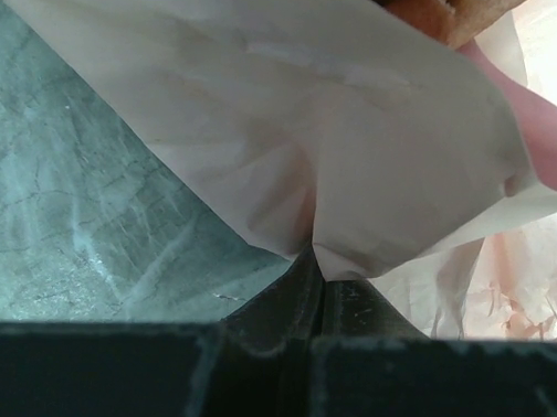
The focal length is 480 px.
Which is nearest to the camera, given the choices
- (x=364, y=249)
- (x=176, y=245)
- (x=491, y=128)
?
(x=491, y=128)

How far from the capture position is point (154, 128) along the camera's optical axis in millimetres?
119

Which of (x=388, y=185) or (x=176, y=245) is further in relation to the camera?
(x=176, y=245)

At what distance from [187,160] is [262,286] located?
52mm

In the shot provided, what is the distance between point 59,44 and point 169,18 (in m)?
0.03

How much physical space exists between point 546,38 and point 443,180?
57mm

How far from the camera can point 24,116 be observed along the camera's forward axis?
11.6 centimetres

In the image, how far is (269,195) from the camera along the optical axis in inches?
4.87

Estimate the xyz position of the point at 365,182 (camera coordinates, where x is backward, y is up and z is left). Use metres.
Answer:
(-0.106, 0.006, -0.020)

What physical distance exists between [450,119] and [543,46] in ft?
0.17

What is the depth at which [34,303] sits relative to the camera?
0.444 ft

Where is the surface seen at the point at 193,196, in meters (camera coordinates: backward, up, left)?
(-0.135, 0.003, 0.022)

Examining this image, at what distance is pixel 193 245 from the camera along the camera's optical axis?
0.14 metres

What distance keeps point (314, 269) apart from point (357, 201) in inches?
0.73

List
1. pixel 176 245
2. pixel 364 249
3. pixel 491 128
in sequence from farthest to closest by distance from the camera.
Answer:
pixel 176 245 > pixel 364 249 > pixel 491 128

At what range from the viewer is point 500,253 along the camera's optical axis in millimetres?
154

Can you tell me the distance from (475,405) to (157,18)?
0.318 ft

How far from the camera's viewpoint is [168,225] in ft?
0.45

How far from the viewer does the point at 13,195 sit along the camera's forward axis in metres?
0.12

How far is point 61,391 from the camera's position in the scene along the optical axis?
0.03m

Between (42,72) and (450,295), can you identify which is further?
(450,295)

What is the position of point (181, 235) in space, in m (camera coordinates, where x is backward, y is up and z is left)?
(-0.140, -0.007, 0.026)
